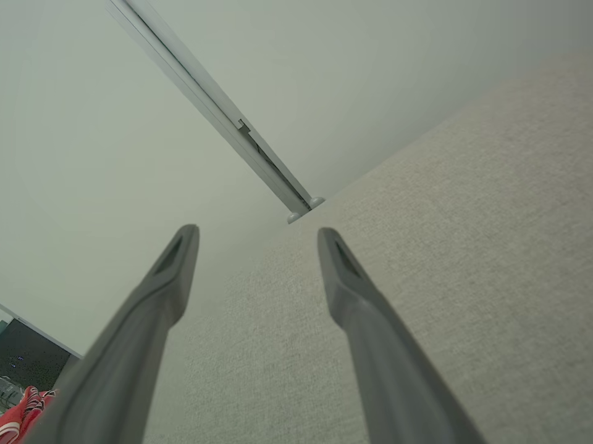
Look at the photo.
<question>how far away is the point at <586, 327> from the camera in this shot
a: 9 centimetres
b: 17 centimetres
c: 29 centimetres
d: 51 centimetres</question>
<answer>b</answer>
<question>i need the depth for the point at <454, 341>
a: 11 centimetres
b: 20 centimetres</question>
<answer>b</answer>
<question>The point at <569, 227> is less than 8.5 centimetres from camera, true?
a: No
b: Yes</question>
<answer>a</answer>
